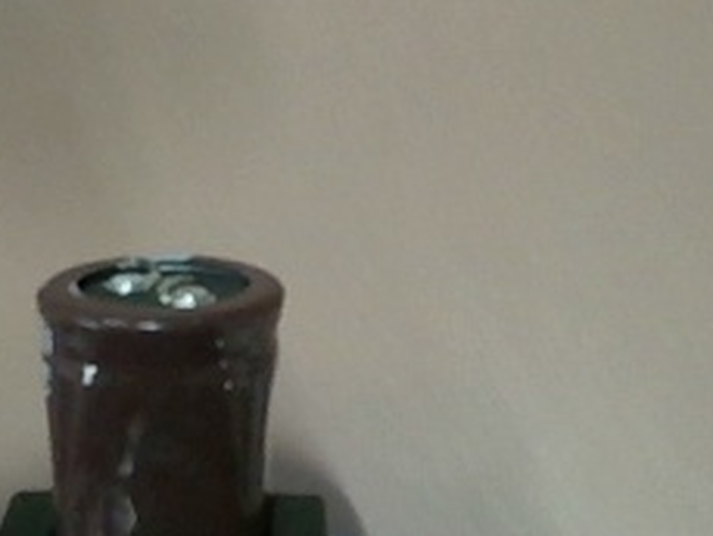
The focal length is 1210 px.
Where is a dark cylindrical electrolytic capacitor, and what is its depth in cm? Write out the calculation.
Location: (163, 341)
Opposite edges: (60, 531), (263, 531)
Size in the image = 263 - 60 = 203 px
Physical size ≈ 2.4 cm
Depth = focal length * physical size / size in the image = 1210 * 2.4 / 203 = 14.3 cm
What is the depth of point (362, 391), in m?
0.289
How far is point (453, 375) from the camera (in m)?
0.289
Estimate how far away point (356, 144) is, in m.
0.284
